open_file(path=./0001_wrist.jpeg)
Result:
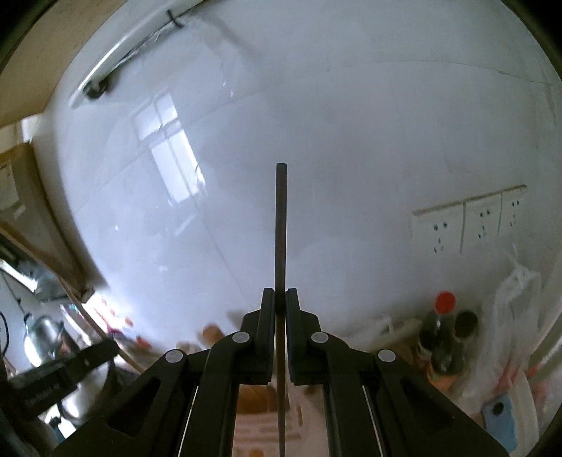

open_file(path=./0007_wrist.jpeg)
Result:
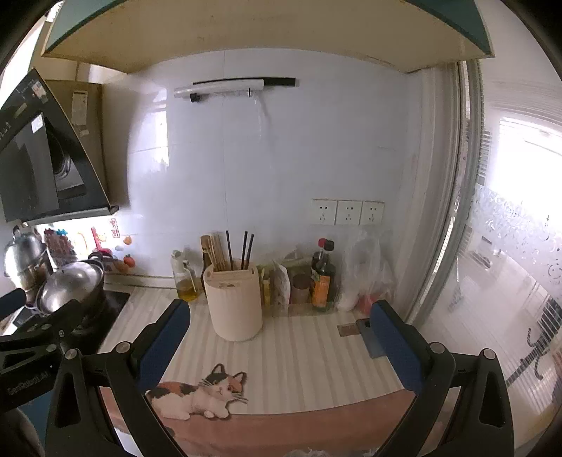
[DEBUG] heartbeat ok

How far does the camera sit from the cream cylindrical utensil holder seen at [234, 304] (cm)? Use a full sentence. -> The distance between the lens and the cream cylindrical utensil holder seen at [234, 304] is 50.4 centimetres.
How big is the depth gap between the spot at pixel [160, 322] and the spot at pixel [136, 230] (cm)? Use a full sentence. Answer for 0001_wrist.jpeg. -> How much farther the spot at pixel [160, 322] is than the spot at pixel [136, 230] from the camera: 12.4 centimetres.
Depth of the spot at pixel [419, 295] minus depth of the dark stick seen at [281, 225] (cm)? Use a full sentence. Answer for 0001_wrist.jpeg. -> How much farther the spot at pixel [419, 295] is than the dark stick seen at [281, 225] from the camera: 16.2 centimetres.
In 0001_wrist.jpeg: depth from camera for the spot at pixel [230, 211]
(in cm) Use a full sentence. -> The z-distance from the camera to the spot at pixel [230, 211] is 25.4 centimetres.
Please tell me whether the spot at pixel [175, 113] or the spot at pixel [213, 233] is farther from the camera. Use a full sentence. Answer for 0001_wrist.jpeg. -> Comparing the spot at pixel [175, 113] with the spot at pixel [213, 233], the object at greater depth is the spot at pixel [213, 233].
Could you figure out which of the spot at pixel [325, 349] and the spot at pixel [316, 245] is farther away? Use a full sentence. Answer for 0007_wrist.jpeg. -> In terms of distance to the camera, between the spot at pixel [325, 349] and the spot at pixel [316, 245] the larger belongs to the spot at pixel [316, 245].
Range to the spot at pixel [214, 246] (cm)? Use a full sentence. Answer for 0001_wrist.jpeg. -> Looking through the camera, the spot at pixel [214, 246] is about 28.2 centimetres away.
